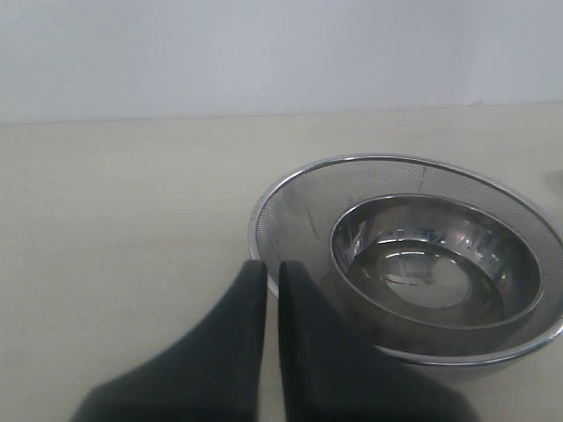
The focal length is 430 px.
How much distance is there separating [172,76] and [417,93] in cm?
38.1

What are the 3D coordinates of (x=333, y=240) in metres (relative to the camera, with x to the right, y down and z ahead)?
(0.040, 0.036, 0.318)

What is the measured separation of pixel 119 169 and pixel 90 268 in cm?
18.8

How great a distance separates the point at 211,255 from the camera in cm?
40.8

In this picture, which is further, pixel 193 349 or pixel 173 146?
pixel 173 146

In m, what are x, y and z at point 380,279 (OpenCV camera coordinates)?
(0.074, 0.065, 0.320)

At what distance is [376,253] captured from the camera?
0.34m

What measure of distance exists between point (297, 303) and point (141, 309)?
29.6 cm

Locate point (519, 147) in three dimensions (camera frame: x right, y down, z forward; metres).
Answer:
(0.319, -0.059, 0.582)

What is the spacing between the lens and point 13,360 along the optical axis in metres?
0.31

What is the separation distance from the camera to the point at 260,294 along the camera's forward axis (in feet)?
0.31

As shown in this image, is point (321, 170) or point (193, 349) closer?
point (193, 349)

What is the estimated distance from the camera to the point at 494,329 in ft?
0.82

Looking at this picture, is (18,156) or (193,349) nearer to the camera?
(193,349)

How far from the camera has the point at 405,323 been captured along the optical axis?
0.848ft

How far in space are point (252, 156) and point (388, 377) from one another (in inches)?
20.53

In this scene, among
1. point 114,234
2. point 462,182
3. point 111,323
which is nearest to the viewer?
point 111,323

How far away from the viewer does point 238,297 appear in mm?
92

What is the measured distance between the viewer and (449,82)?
68.4cm

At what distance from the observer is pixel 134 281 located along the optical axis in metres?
0.38

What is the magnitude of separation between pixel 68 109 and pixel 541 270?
0.65 meters

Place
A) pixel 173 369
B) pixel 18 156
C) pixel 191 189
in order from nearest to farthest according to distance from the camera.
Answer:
pixel 173 369 < pixel 191 189 < pixel 18 156

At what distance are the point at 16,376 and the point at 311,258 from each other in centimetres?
23.3
